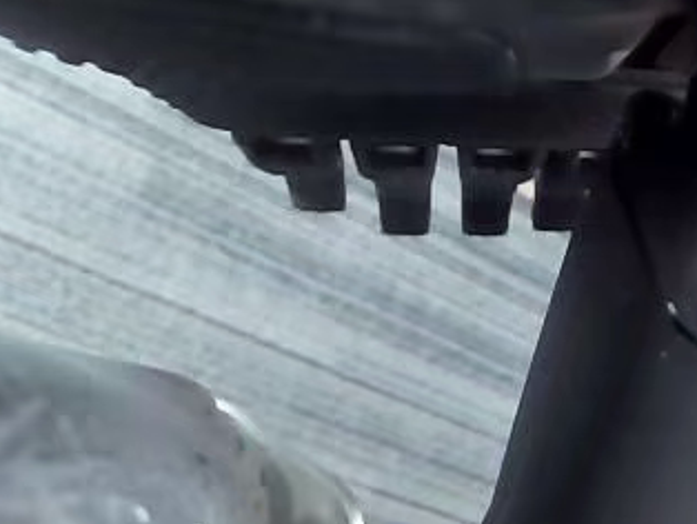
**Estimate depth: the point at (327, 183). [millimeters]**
144 mm

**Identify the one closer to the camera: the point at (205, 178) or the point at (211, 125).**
the point at (211, 125)

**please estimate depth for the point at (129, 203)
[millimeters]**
463 mm

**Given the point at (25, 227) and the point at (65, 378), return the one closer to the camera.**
the point at (65, 378)

